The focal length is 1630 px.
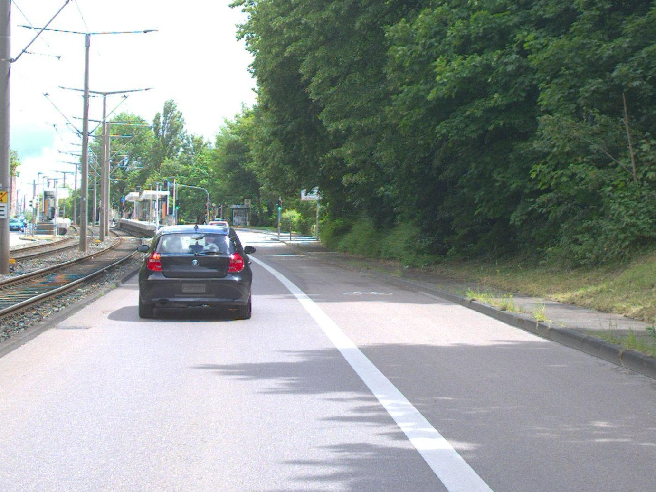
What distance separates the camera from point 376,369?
1693 centimetres

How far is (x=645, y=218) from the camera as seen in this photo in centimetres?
3070

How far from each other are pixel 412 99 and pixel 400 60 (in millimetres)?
6134

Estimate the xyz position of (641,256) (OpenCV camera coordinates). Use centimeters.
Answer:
(585, 19, 3050)

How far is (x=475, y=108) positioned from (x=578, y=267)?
4.70 m

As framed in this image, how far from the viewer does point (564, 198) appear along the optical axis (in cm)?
3377

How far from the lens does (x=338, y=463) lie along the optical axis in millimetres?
10330

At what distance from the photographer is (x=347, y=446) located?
438 inches

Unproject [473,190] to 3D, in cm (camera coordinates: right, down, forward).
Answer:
(399, -153, 4482)

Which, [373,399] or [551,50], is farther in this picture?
[551,50]

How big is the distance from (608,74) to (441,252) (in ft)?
50.5

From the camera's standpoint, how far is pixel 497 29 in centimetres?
3657

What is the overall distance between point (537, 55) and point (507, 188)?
361 centimetres

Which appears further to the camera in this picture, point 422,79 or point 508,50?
point 422,79

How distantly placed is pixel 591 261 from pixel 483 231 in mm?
11789

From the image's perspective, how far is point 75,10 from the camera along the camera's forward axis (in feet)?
140

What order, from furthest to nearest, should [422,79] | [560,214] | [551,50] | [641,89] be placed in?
1. [422,79]
2. [560,214]
3. [551,50]
4. [641,89]

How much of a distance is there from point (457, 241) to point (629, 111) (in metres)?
15.4

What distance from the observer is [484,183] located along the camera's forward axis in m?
39.4

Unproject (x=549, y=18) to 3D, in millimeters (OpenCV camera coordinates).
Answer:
(4908, -5019, 36241)

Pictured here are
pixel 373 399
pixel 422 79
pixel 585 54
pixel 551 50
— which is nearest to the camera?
pixel 373 399

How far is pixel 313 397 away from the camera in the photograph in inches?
561

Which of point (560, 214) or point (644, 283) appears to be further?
point (560, 214)
